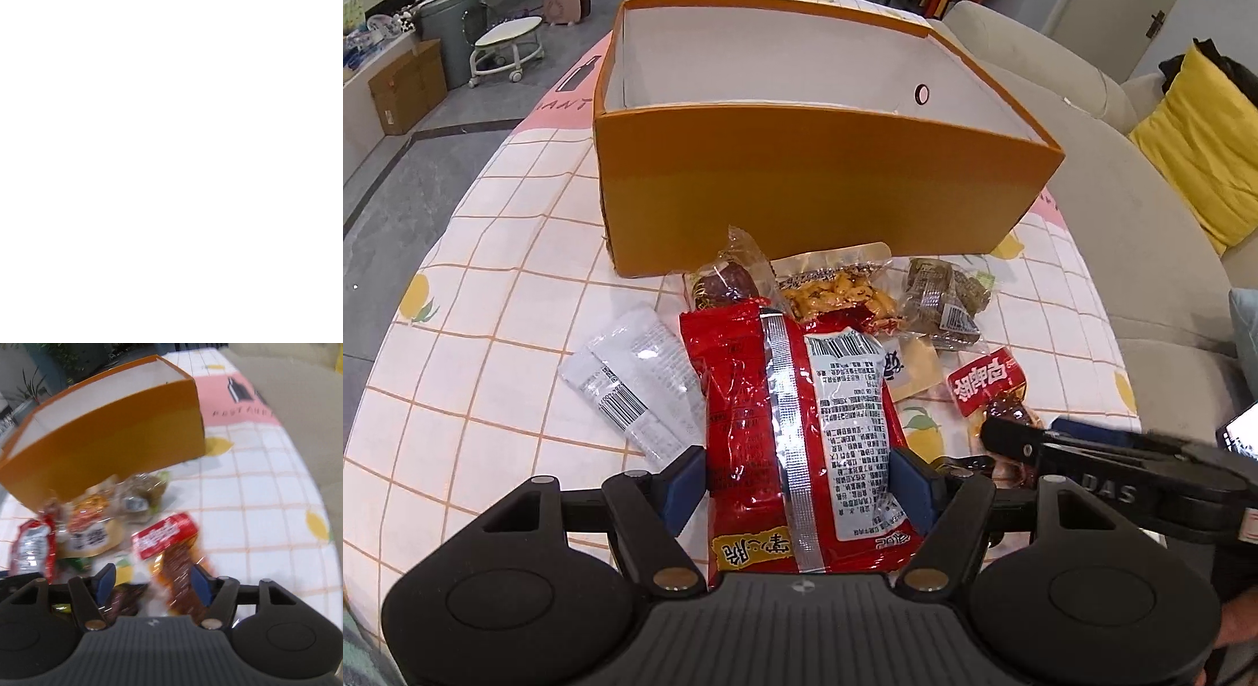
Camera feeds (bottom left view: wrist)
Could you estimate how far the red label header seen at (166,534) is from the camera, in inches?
7.2
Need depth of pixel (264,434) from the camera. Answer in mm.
267
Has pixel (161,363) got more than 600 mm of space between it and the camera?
No.
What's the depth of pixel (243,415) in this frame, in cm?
30.2
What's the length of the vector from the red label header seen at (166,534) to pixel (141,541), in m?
0.025
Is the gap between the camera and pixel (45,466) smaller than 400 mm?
Yes.
